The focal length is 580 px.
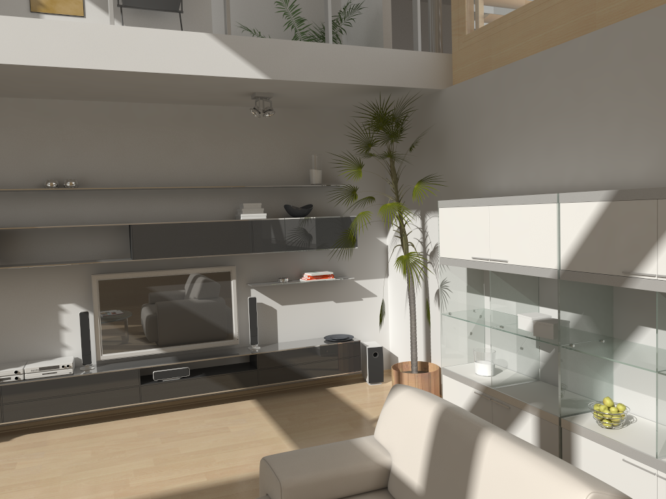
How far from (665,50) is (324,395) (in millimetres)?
3832

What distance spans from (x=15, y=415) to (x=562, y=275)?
411 cm

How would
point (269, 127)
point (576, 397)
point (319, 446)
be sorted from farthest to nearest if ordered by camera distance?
point (269, 127) → point (576, 397) → point (319, 446)

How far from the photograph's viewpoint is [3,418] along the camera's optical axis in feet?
14.6

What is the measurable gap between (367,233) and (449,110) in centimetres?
159

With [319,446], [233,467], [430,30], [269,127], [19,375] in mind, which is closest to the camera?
[319,446]

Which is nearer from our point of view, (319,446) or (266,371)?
(319,446)

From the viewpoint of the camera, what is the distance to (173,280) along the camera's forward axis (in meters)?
5.08

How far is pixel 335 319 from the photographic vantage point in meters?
5.78

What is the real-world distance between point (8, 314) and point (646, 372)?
4.62m

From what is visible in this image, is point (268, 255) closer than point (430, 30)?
No

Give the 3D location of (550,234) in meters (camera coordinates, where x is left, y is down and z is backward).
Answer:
(-1.22, -0.08, -3.23)

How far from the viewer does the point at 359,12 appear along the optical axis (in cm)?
598

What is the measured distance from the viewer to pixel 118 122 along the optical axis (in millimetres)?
4936

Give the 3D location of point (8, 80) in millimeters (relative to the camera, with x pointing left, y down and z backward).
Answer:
(2284, -1194, -4064)

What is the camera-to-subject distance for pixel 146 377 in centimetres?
503

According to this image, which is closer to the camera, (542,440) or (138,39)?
(542,440)

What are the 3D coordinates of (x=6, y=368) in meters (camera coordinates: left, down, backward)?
(2.57, 0.93, -4.54)

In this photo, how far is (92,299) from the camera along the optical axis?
194 inches

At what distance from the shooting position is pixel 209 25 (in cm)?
519

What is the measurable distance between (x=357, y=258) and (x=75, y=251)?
2.61 metres

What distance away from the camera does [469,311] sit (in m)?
4.37

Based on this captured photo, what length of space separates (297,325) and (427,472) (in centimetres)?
339
